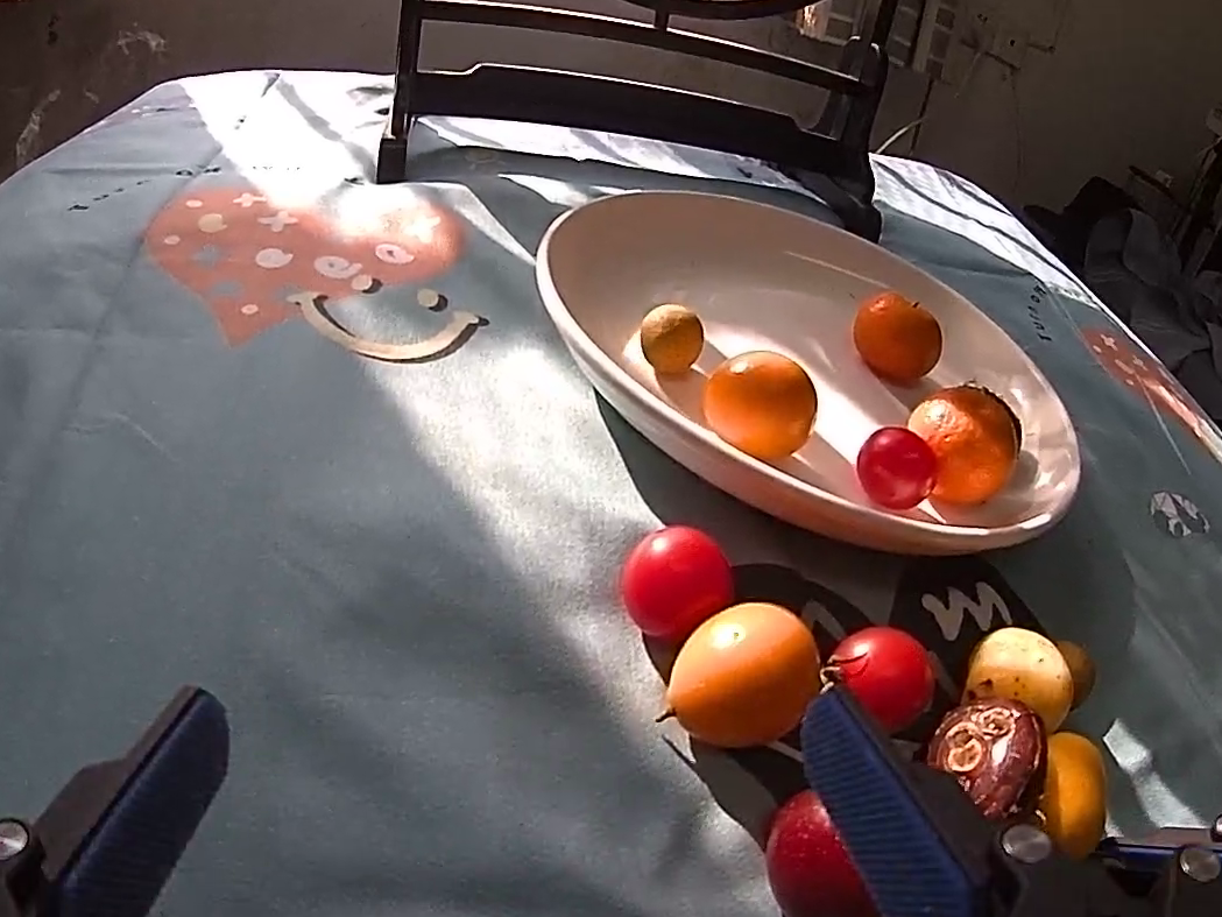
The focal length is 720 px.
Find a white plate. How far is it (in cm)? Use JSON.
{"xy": [768, 276], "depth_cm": 35.6}
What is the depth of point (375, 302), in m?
0.290
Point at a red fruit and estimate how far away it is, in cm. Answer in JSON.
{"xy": [819, 891], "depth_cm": 12.2}
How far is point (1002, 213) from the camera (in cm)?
58.0
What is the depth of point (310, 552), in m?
0.195
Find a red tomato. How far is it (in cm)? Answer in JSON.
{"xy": [677, 576], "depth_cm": 18.4}
